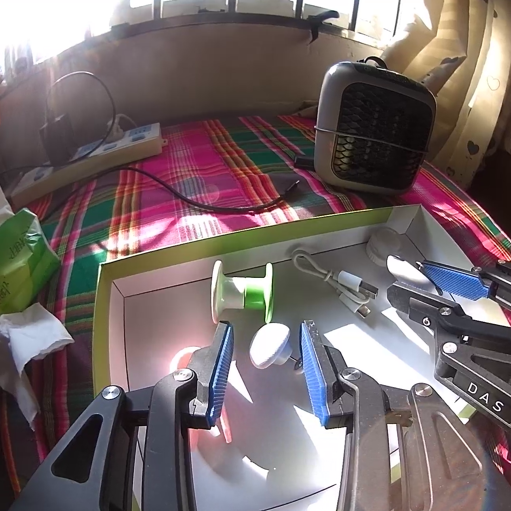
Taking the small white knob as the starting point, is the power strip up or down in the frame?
Up.
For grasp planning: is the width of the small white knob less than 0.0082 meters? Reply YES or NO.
NO.
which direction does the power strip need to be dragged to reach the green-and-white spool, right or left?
Right.
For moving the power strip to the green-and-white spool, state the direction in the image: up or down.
Down.
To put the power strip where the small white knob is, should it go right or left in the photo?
Right.
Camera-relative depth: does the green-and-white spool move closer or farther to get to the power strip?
Farther.
